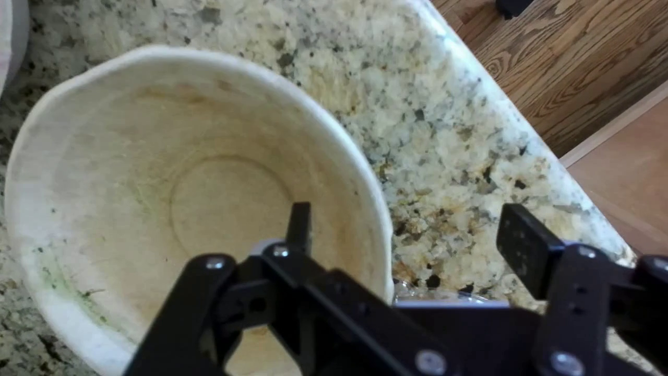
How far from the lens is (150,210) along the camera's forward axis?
25.2cm

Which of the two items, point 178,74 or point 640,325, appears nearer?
point 640,325

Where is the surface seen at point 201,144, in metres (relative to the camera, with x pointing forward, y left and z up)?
(0.240, 0.084, 0.027)

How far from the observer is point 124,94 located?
200 millimetres

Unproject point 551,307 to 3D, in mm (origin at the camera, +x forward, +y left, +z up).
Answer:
(86, -48, -27)

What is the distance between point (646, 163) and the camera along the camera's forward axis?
0.840 metres

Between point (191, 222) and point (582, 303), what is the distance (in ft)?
0.755

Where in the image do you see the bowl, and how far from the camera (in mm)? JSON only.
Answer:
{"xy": [208, 193], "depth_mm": 251}

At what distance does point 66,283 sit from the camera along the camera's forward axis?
0.694ft

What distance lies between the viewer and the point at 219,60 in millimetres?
183

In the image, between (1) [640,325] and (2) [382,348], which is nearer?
(2) [382,348]

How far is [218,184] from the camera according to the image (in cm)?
24.9

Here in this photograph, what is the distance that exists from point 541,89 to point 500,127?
1060 mm

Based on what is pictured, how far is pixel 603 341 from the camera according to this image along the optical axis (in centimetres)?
7.4

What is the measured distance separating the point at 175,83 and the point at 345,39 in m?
0.098

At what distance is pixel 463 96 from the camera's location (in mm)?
227

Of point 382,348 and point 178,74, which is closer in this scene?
point 382,348

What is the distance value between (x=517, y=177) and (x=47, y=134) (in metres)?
0.264
